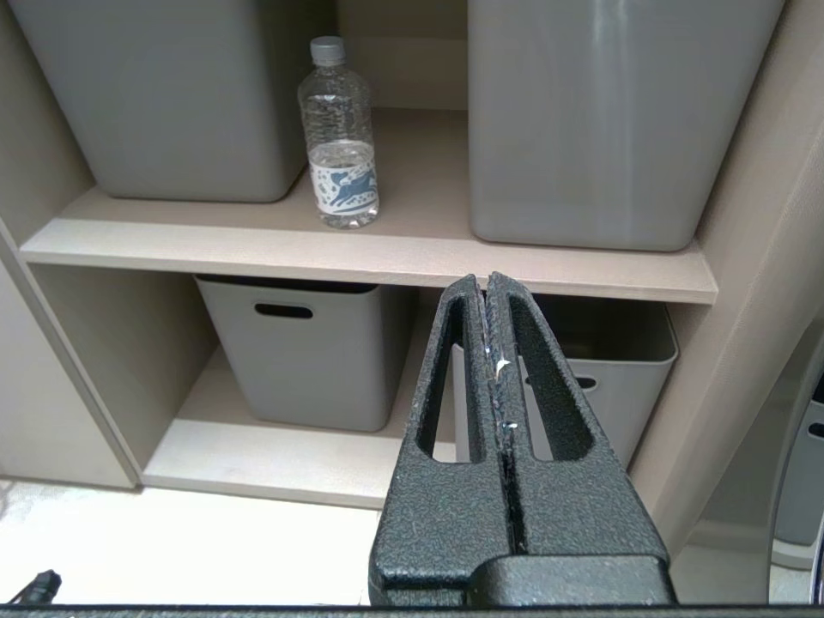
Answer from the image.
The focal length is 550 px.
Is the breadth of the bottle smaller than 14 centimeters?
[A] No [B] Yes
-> [B]
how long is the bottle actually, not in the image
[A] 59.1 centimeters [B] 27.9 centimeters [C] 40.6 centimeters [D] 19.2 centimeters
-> [D]
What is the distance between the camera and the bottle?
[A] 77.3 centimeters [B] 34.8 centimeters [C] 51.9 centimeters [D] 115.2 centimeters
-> [C]
